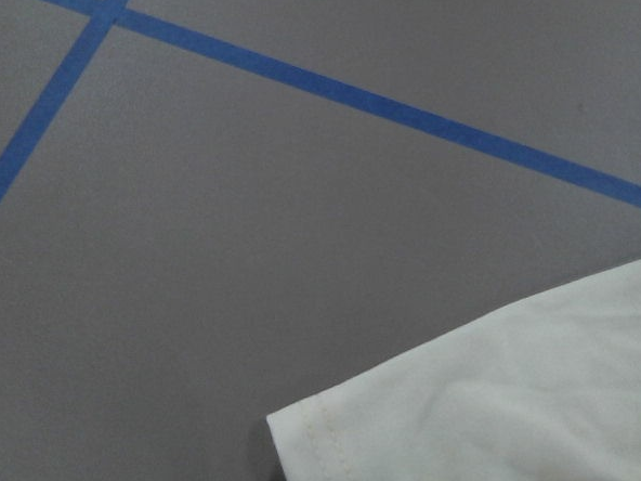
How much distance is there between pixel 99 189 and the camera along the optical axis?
0.635 feet

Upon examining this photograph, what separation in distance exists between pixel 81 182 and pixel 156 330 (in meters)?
0.066

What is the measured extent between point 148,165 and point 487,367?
5.78 inches

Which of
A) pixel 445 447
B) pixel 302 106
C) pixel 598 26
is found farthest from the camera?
pixel 598 26

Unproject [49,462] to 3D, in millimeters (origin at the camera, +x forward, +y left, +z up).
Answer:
(163, 88, -72)

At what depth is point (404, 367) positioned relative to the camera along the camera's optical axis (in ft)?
0.563

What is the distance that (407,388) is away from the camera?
0.168m

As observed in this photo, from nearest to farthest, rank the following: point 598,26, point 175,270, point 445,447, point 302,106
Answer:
point 445,447 → point 175,270 → point 302,106 → point 598,26

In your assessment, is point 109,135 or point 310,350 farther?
point 109,135

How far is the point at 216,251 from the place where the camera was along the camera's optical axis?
0.188m

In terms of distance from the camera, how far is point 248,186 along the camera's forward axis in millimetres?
197

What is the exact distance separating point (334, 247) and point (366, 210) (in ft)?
0.066

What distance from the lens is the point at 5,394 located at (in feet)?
0.553

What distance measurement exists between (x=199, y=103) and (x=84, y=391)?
0.385 feet

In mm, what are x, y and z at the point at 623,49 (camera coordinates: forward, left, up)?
(229, -139, 88)

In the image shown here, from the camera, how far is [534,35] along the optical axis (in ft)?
0.750

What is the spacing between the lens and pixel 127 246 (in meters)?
0.187

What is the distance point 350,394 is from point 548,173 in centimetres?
12.1

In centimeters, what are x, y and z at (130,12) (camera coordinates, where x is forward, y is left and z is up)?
(22.0, 8.3, 9.9)

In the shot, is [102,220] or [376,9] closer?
[102,220]

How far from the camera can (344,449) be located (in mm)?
160

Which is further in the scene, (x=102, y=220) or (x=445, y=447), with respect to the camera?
(x=102, y=220)
